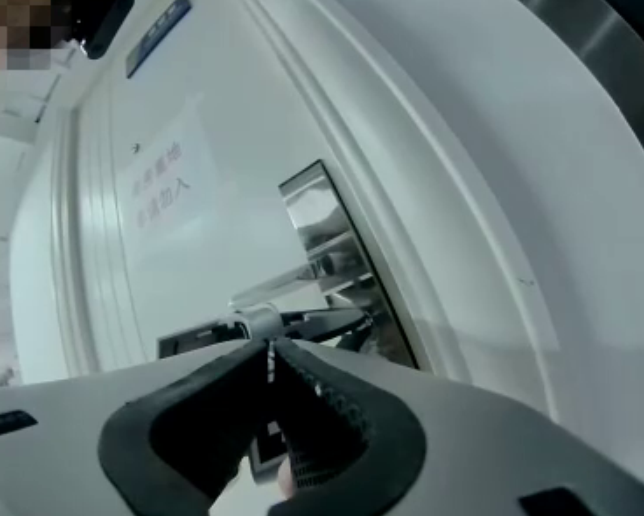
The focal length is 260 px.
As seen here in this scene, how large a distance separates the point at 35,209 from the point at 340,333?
1450 millimetres

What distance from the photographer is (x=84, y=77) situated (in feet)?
1.946

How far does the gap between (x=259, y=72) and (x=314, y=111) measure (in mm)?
163

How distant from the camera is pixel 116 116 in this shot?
1.739ft

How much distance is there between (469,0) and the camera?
0.687ft

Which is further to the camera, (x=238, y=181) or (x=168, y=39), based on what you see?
(x=168, y=39)

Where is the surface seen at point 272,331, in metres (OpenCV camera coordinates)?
(-0.035, 0.055, 0.194)

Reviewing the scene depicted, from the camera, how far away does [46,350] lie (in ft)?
2.258

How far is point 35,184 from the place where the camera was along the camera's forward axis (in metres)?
0.800

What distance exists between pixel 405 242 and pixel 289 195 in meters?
0.160

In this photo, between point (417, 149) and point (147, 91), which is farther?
point (147, 91)

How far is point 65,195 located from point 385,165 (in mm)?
963

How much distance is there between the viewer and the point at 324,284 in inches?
12.47

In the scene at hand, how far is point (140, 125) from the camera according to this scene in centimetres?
47.8

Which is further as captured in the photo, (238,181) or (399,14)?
(238,181)

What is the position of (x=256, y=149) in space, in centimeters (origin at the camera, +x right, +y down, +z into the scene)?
(-9.3, -16.0, 35.8)

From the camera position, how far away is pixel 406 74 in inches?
8.85

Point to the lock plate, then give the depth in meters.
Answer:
(328,228), 0.313 meters
